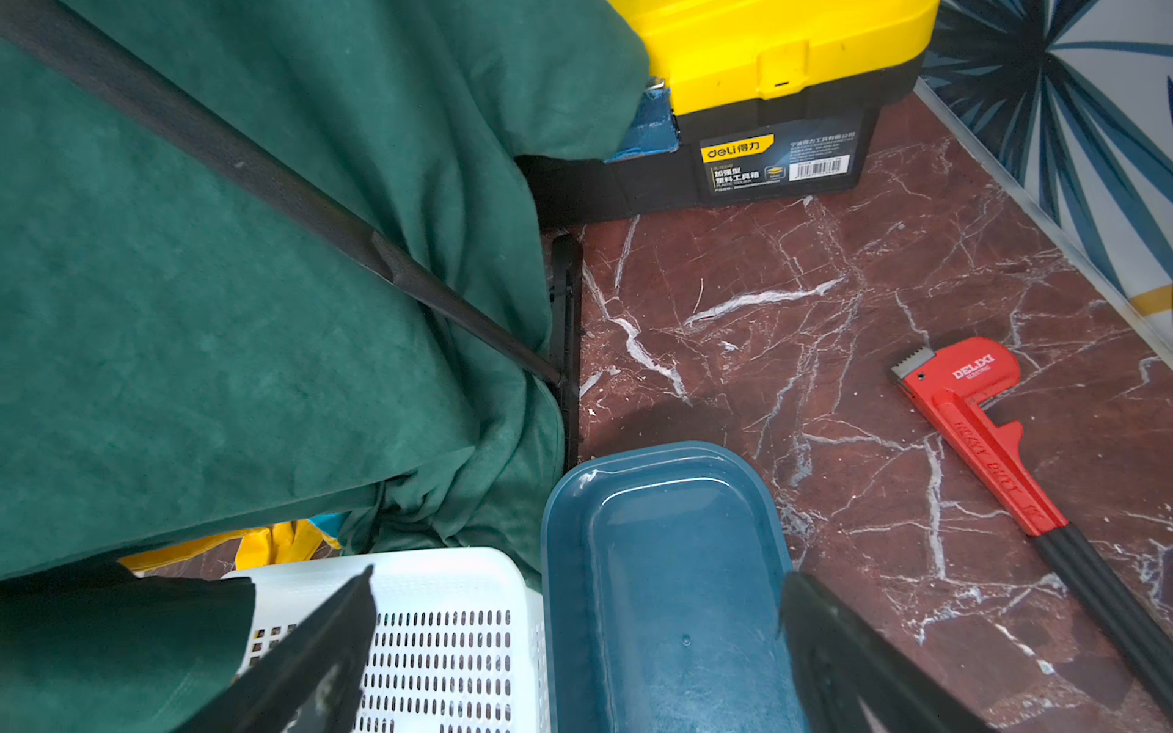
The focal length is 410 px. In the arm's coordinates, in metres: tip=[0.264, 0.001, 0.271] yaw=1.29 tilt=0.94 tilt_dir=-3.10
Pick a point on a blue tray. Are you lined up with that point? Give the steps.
Blue tray: at (666, 561)
Where the gripper would land if it went straight down: (712, 568)
Gap right in the picture ≈ -0.035 m
Gap up in the picture ≈ 0.003 m
Picture right, in the arm's axes = (cos(yaw), sin(yaw)) = (cos(1.29), sin(1.29)) = (0.277, 0.961)
Picture up, in the arm's axes = (-sin(yaw), cos(yaw)) = (-0.961, 0.277)
Move = gap right × picture right + gap up × picture up = -0.035 × (0.277, 0.961) + 0.003 × (-0.961, 0.277) = (-0.013, -0.033) m
Goal = tip + move = (0.264, 0.001) + (-0.013, -0.033) = (0.251, -0.032) m
Distance to move = √((-0.013)² + (-0.033)²) = 0.035 m
Lined up (within 0.02 m)? 0.035 ≥ 0.02, so no
